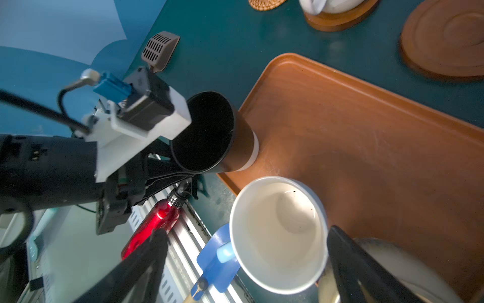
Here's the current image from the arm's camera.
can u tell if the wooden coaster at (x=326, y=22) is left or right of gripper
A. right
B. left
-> A
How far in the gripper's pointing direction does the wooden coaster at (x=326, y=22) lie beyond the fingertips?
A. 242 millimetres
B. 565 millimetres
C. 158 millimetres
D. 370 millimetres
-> A
